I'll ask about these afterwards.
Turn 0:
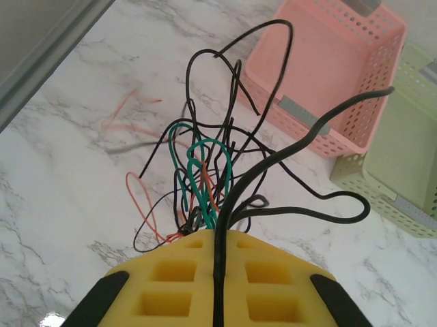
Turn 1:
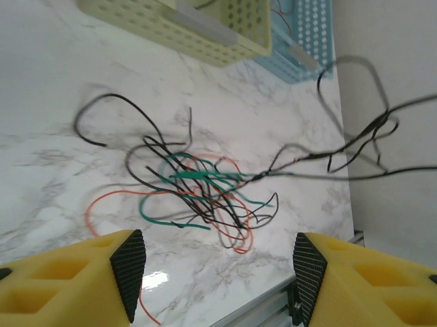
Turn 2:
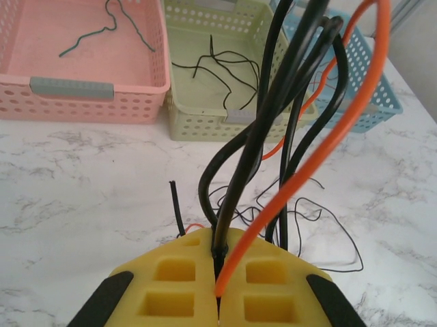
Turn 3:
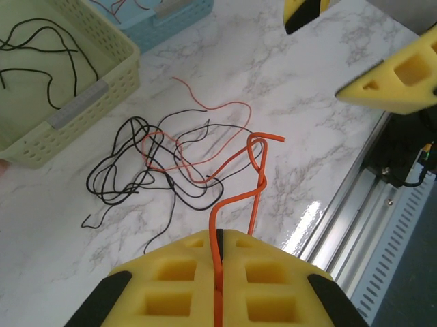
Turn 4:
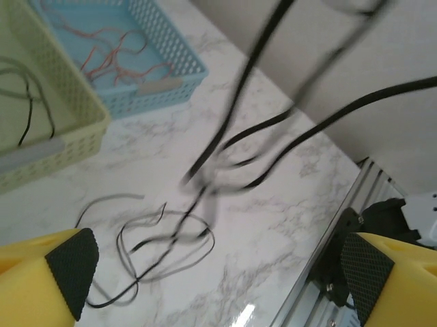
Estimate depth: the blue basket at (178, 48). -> 49.5cm
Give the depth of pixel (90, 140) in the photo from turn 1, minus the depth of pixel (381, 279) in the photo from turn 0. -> -17.6cm
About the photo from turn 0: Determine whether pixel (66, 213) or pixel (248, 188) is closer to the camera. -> pixel (66, 213)
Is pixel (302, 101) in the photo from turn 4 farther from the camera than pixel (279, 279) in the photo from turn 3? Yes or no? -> yes
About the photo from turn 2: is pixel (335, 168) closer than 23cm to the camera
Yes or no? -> no
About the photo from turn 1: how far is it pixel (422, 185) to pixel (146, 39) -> 71.4cm
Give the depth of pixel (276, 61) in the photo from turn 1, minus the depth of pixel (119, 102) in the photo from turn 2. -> 11.7cm
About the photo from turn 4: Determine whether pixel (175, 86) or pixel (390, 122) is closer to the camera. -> pixel (175, 86)
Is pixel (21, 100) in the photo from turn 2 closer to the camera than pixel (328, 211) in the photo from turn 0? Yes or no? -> yes
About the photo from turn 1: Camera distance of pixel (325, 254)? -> 7.3cm
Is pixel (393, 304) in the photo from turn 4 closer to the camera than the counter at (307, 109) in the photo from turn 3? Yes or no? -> yes
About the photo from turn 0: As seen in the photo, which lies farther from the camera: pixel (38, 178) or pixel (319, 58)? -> pixel (319, 58)
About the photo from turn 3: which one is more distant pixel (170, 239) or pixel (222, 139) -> pixel (222, 139)
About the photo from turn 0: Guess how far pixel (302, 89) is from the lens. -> 46.5cm
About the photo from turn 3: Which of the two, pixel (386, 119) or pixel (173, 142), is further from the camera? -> pixel (386, 119)
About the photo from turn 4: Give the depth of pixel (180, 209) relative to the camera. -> 39.6cm
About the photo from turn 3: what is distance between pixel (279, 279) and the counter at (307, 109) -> 42.3cm
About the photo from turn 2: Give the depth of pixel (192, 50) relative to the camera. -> 49.4cm
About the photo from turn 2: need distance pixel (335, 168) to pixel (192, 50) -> 33.5cm
